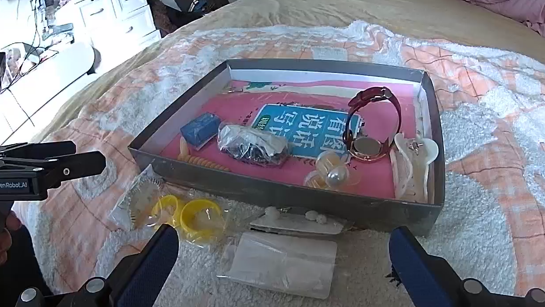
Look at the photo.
### An arrow in the image starts at the white dresser and ends at the pearl hair clip. Ignoring vertical movement, which way does it point, left or right?
right

### If I put my fingers on the right side of the pearl hair clip, from the camera's view, are they between the pearl hair clip and the white dresser?
no

### If this photo were converted to a disparity image with closer points shown lighter, which would be darker, the pearl hair clip or the white dresser?
the white dresser

### For which would a laser rangefinder at the camera measure a shorter light flight time: the pearl hair clip or the white dresser?
the pearl hair clip

